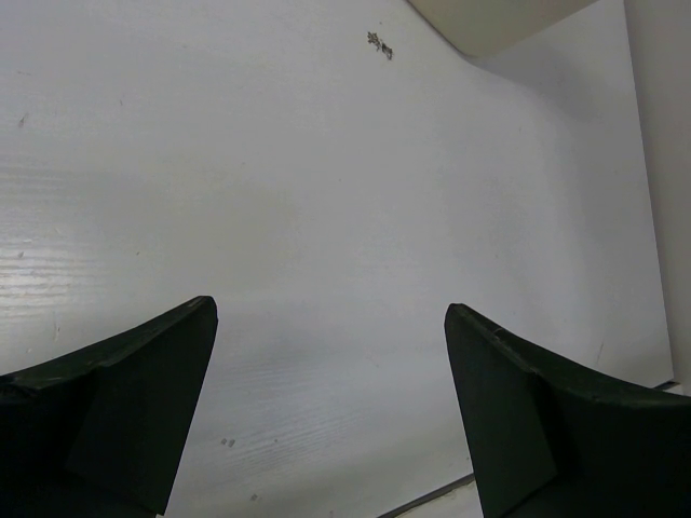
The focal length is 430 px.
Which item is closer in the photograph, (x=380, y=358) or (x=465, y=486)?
(x=380, y=358)

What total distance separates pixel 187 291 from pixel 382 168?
187mm

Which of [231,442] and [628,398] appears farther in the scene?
[231,442]

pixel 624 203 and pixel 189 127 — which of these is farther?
pixel 624 203

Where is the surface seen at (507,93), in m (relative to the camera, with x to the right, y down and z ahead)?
(0.183, -0.191, 0.474)

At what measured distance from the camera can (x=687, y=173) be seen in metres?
0.650

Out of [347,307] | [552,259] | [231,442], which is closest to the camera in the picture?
[231,442]

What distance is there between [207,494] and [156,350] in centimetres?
18.6

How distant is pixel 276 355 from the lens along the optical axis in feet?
0.924

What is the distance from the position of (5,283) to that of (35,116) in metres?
0.088

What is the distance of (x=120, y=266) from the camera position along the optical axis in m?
0.235

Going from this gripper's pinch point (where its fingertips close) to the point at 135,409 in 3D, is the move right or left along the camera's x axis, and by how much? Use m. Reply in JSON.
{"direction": "left", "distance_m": 0.042}

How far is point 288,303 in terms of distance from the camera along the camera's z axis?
0.955 ft

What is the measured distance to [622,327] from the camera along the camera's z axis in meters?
0.573

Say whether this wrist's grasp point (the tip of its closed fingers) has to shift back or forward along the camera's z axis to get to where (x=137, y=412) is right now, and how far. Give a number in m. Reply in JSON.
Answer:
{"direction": "back", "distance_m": 0.054}

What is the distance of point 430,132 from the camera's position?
1.287ft

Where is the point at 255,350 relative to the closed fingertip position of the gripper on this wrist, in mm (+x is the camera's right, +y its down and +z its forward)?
(-52, 40, 124)

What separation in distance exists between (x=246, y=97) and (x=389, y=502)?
0.314m

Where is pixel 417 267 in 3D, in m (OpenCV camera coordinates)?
(0.061, 0.003, 0.364)

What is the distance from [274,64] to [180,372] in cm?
25.4

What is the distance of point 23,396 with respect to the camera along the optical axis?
63mm

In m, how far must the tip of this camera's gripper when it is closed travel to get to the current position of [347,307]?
0.170

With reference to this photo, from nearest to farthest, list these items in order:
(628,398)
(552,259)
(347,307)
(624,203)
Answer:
(628,398) → (347,307) → (552,259) → (624,203)

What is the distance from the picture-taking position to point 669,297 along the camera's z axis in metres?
0.664

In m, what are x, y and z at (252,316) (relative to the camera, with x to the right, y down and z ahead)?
(-0.061, 0.035, 0.275)

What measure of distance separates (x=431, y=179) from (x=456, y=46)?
151mm

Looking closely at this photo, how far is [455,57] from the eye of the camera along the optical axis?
42.6 centimetres
